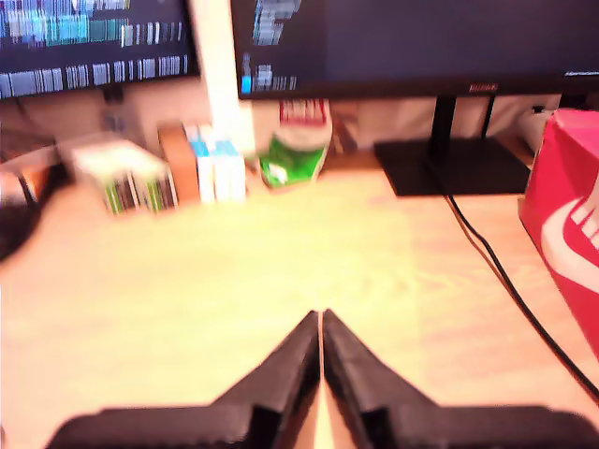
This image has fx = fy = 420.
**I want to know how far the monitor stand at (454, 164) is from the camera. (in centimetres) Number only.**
57.4

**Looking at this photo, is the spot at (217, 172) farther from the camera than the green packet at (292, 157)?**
No.

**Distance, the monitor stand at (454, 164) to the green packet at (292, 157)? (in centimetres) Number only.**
22.1

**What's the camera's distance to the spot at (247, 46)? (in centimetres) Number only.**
45.8

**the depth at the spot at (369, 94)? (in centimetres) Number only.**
48.5

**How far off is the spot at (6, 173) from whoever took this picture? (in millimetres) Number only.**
485

